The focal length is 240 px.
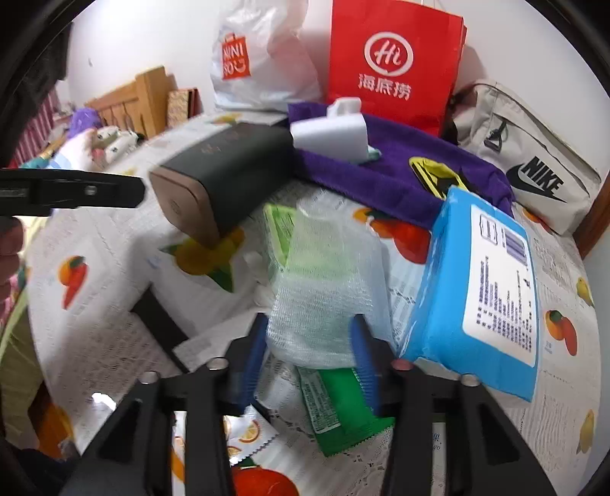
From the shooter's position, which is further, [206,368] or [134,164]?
[134,164]

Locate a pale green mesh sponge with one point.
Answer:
[328,282]

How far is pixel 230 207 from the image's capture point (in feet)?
0.59

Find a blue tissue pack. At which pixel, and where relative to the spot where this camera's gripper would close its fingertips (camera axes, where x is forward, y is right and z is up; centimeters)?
(484, 290), offset (-2.4, 9.7, 1.9)

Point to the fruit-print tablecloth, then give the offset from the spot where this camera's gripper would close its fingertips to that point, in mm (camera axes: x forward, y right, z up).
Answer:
[114,260], offset (41, -191, 36)

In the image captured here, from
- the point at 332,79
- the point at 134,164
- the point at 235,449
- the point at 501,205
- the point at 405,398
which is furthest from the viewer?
the point at 332,79

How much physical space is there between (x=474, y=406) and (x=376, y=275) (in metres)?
0.11

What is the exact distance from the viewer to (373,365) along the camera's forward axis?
0.08 meters

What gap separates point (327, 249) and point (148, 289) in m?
0.15

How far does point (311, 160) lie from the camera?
223mm

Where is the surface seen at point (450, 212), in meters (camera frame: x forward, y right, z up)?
(0.149, 0.104, 0.035)

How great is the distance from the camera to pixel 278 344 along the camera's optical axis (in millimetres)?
106

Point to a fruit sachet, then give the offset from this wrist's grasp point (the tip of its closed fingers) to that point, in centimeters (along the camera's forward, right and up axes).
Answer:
(244, 435), offset (-2.6, -3.8, -6.4)

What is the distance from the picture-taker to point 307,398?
0.380 ft

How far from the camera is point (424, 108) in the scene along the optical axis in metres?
0.30

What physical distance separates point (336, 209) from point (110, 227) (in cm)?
25.6

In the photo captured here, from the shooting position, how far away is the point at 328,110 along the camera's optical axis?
286 mm

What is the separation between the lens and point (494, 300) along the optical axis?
0.332 feet

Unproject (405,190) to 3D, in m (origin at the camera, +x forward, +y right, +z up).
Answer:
(0.199, 0.089, 0.064)

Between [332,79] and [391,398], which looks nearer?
[391,398]

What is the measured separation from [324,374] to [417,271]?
0.12m
